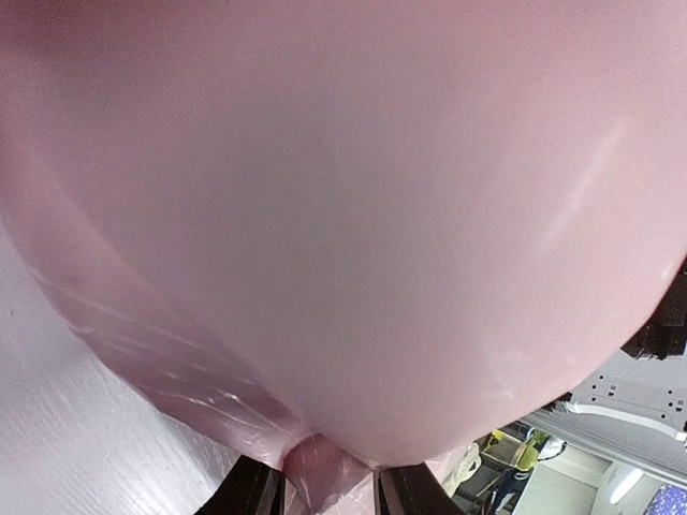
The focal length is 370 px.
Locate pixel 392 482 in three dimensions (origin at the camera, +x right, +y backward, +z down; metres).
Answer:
(0.012, -0.067, 0.049)

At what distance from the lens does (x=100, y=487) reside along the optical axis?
0.095 meters

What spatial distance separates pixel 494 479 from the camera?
884 millimetres

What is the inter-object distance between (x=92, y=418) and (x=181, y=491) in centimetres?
6.5

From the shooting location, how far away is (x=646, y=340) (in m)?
0.137

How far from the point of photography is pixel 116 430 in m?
0.098

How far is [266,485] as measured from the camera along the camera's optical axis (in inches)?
2.61

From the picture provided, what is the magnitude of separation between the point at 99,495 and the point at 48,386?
2.16 inches

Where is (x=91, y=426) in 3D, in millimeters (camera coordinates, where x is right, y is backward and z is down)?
(-78, -90, 56)

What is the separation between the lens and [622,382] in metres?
0.387

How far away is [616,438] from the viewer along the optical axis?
562 mm

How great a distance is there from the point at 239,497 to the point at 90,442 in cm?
7.2

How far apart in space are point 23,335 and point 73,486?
0.207 ft

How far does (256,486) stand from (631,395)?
1.803 feet

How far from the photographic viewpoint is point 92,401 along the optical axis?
90 mm

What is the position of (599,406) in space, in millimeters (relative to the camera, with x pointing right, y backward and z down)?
(382, -398, 224)

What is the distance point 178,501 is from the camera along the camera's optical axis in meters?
0.127
